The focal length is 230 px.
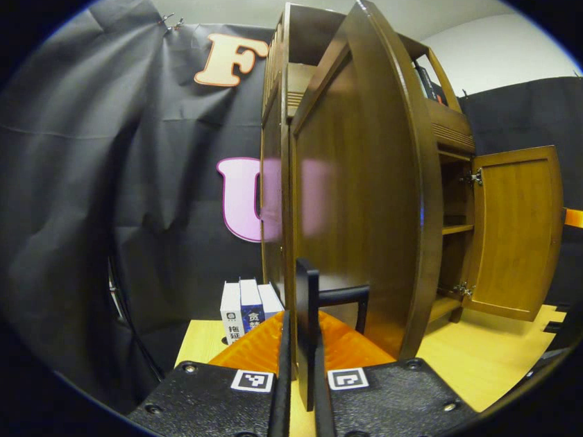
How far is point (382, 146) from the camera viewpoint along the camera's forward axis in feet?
0.42

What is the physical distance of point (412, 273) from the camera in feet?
0.34

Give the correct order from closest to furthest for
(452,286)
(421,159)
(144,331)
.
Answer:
(421,159) → (144,331) → (452,286)

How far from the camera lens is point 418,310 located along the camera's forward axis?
0.10 meters

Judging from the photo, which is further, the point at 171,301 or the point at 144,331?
the point at 171,301

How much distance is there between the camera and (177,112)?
1.865 ft

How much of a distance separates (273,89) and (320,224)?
0.38 meters

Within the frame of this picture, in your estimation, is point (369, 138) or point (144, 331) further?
point (144, 331)

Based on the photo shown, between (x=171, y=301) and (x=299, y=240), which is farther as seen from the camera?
(x=171, y=301)

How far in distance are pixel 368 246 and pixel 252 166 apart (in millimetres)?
602

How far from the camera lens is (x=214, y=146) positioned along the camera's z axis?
64.5 cm

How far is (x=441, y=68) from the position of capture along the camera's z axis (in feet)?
1.52

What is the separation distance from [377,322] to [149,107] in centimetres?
75.7

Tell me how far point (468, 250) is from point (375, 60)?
2.141 ft

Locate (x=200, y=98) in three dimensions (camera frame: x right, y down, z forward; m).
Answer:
(-0.308, -0.451, 0.598)

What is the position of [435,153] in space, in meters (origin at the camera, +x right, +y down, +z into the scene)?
(0.081, -0.040, 0.100)

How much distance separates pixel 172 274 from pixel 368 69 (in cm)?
72.3

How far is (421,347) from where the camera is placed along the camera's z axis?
1.454 feet

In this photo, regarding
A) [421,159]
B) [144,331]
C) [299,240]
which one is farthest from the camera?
[144,331]

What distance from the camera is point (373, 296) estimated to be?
13.4 centimetres

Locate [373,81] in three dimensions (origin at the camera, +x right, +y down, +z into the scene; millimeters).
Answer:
(58, -111, 123)

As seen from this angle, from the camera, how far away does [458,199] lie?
20.99 inches

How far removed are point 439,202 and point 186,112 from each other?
2.447ft
